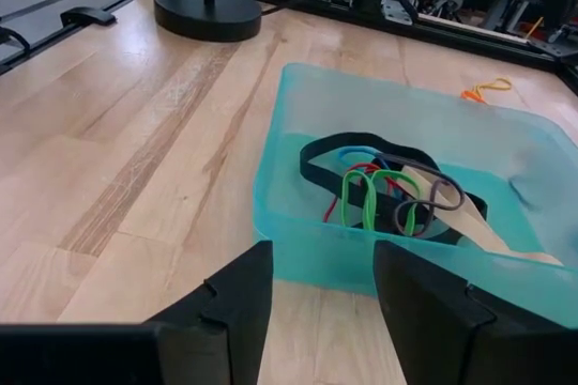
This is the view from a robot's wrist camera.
> How far forward of the tool tip is the shallow translucent teal plastic bin located at 298,231, along the tool axis?
7.3 centimeters.
> Verify: TCP axis passes within 4 centimeters of the shallow translucent teal plastic bin located at 298,231. True or false?
True.
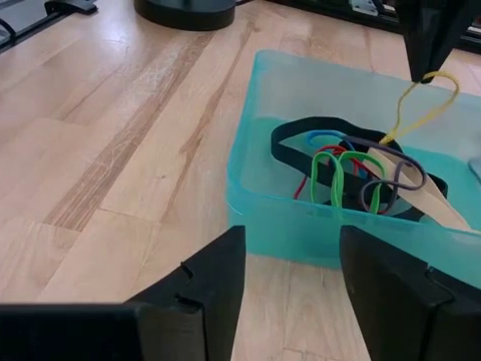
> How far forward of the tool tip is the bin located at 279,217, along the tool axis?
7.6 centimeters.
> Verify: TCP axis passes within 1.6 centimeters of the bin located at 279,217. True or false?
False.
